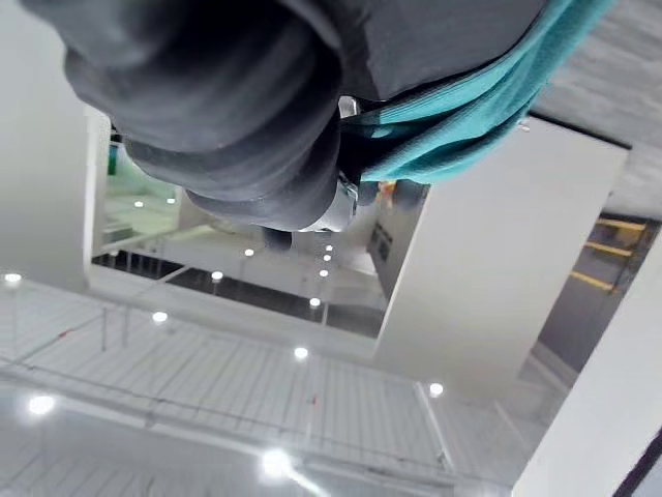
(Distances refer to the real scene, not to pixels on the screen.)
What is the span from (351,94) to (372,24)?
0.02 metres

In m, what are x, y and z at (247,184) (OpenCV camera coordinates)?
(-0.014, -0.015, 0.061)

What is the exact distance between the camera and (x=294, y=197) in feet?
0.28

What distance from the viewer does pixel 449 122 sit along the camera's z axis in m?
0.09

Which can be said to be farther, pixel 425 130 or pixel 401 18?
pixel 425 130

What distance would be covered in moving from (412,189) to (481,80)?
0.184 ft

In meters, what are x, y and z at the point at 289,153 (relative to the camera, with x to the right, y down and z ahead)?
(-0.006, -0.019, 0.055)

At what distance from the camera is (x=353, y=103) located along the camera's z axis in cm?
8.7

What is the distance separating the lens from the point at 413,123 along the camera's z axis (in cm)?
9.5

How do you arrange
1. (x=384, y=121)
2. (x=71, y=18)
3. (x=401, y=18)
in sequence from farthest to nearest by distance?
(x=384, y=121)
(x=401, y=18)
(x=71, y=18)

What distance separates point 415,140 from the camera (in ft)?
0.31

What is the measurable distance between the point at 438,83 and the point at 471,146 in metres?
0.03

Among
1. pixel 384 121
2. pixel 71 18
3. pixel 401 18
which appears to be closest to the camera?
pixel 71 18

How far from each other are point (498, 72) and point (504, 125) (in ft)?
0.07

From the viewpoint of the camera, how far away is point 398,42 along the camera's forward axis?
62 millimetres

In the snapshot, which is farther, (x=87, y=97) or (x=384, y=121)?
(x=384, y=121)

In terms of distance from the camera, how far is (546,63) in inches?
3.00

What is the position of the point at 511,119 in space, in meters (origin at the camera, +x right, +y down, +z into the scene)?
(0.055, -0.041, 0.091)

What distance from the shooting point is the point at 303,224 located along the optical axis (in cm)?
10.7

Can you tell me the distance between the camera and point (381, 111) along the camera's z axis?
0.08m

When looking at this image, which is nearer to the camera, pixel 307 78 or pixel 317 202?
pixel 307 78

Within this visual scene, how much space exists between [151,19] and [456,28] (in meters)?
0.06
